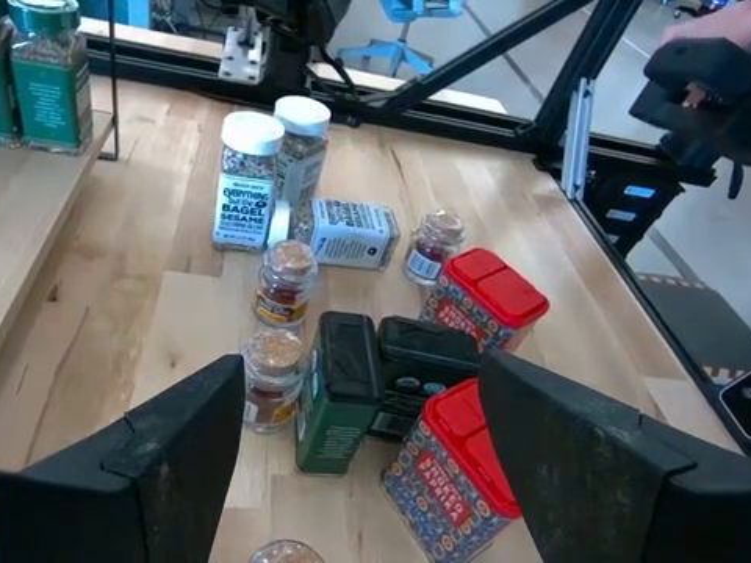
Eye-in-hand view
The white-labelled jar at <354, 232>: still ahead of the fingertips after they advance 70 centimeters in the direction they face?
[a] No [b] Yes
[a]
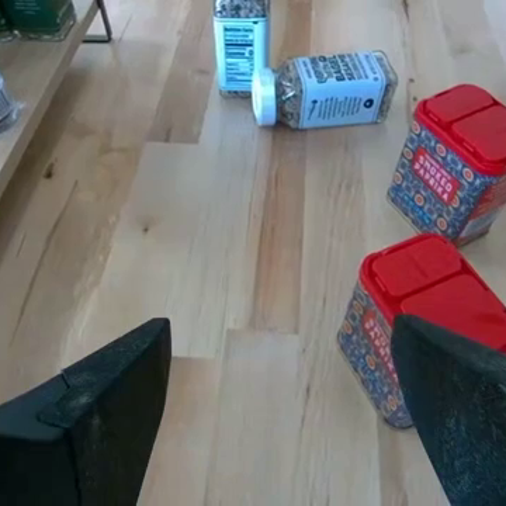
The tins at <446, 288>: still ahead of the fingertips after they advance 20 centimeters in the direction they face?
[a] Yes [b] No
[b]
